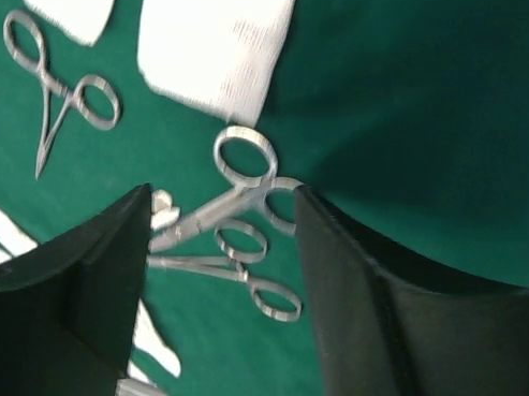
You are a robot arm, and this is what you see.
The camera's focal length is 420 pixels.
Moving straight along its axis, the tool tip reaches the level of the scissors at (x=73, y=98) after 6.3 centimetres.
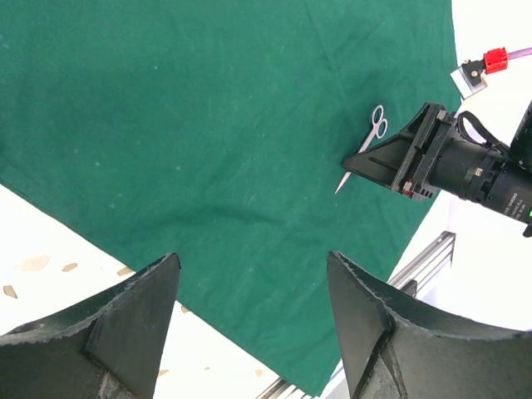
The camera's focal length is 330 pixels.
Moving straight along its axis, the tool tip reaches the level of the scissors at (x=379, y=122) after 29.8 centimetres.
